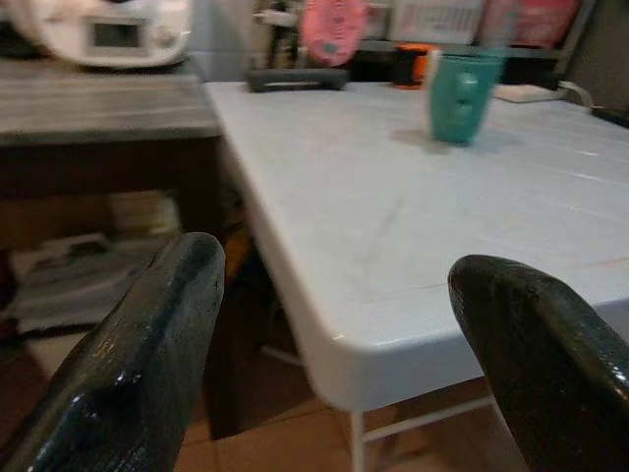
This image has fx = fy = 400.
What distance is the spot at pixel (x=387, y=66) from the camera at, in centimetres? 93.9 centimetres
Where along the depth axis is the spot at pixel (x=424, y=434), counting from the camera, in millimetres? 932 millimetres
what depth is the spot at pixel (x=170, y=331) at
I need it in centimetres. 6.5 centimetres
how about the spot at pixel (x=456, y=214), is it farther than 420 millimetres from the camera no
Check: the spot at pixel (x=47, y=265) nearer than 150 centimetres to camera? yes
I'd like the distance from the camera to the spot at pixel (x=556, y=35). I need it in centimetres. 101.9 centimetres
